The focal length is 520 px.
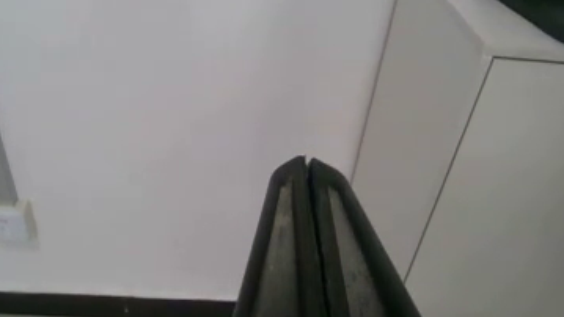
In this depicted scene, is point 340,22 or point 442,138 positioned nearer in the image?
point 442,138

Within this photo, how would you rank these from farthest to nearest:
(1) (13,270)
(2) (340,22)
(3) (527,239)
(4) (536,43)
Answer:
(1) (13,270) > (2) (340,22) > (3) (527,239) > (4) (536,43)

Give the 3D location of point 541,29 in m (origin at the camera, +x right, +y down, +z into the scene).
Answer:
(0.195, -0.097, 0.398)

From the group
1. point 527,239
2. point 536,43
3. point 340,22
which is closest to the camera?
point 536,43

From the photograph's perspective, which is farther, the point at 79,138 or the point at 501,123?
the point at 79,138

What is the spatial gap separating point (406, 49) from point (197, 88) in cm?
25.8

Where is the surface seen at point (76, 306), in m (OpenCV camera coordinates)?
(-0.351, 0.252, 0.835)

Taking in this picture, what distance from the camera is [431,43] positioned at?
1.552 feet

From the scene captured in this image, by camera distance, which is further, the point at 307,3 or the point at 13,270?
the point at 13,270

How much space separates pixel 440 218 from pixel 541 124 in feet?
0.370

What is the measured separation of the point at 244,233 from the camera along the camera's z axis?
0.773 metres

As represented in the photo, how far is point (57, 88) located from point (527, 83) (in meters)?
0.525

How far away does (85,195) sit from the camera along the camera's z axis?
2.365ft

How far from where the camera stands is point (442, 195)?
0.442 m

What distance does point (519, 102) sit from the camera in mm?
396

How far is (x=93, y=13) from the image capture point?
0.590 meters

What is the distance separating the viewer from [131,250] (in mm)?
783

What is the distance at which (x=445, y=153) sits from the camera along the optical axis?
427 millimetres

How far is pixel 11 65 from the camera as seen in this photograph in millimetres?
612

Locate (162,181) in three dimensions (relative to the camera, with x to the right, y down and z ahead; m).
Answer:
(-0.171, 0.032, 0.716)

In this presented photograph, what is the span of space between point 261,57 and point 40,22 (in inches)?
10.24

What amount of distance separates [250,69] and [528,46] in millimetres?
343

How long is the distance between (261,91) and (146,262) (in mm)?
347
